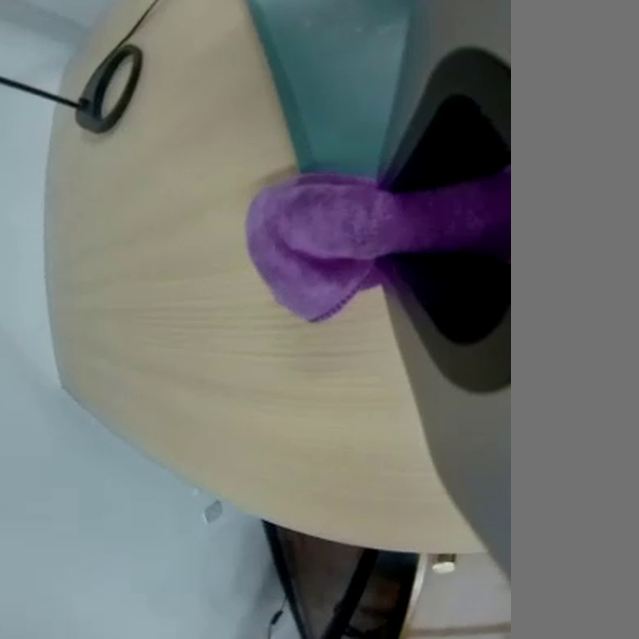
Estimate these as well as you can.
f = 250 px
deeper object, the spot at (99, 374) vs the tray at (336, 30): the spot at (99, 374)
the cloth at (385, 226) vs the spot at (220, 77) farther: the spot at (220, 77)
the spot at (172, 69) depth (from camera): 6.6 inches
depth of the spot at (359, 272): 4.1 inches
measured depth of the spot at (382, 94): 3.6 inches
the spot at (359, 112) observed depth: 4.0 inches
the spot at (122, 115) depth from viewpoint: 9.1 inches
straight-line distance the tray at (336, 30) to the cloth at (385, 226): 5.9 inches
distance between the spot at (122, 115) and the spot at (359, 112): 12.4 inches
